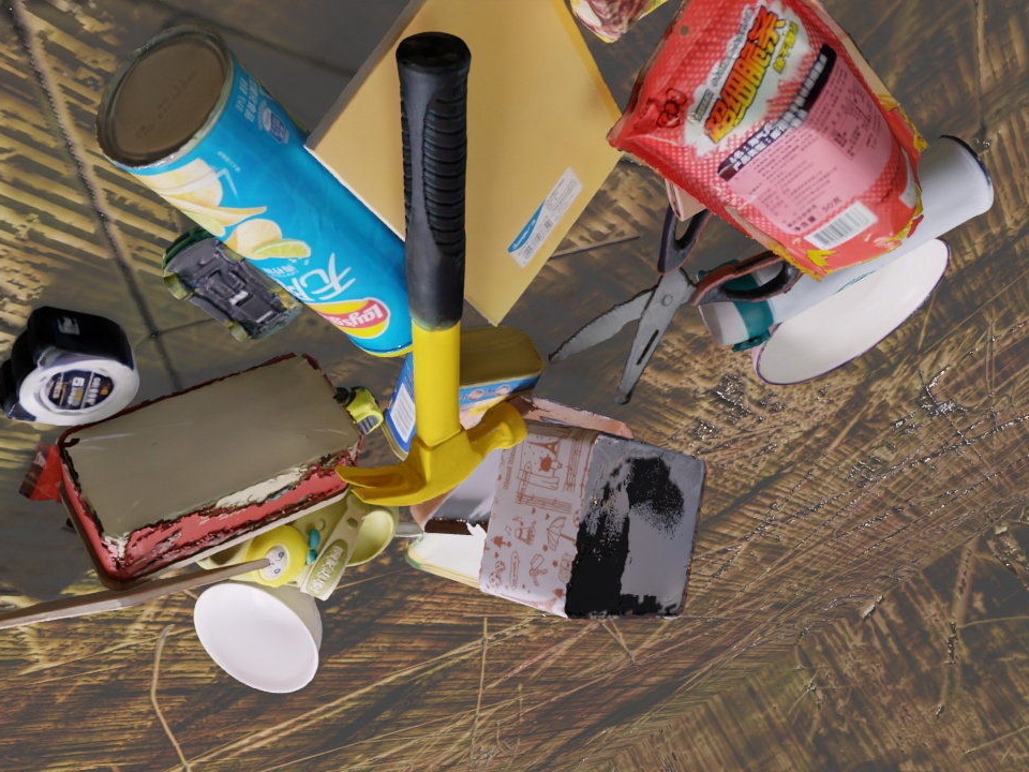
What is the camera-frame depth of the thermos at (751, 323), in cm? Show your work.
Opposite edges: (706, 324), (982, 163)
True size across the view ≈ 24.6 cm
Size in the image = √((982 − 706)² + (324 − 163)²) = 320 px
Focal length ≈ 980 px
Depth = focal length × true size ÷ size in the image = 980 × 24.6 ÷ 320 = 75.3 cm
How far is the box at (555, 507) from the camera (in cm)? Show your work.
Opposite edges: (410, 509), (684, 597)
True size across the view ≈ 22.0 cm
Size in the image = √((684 − 410)² + (597 − 509)²) = 288 px
Depth = focal length × true size ÷ size in the image = 980 × 22.0 ÷ 288 = 74.9 cm
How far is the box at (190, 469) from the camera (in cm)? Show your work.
Opposite edges: (71, 520), (353, 417)
True size across the view ≈ 18.2 cm
Size in the image = √((353 − 71)² + (520 − 417)²) = 300 px
Depth = focal length × true size ÷ size in the image = 980 × 18.2 ÷ 300 = 59.5 cm
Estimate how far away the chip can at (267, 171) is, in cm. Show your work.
Opposite edges: (100, 102), (410, 335)
True size across the view ≈ 19.4 cm
Size in the image = √((410 − 100)² + (335 − 102)²) = 388 px
Depth = focal length × true size ÷ size in the image = 980 × 19.4 ÷ 388 = 49.0 cm
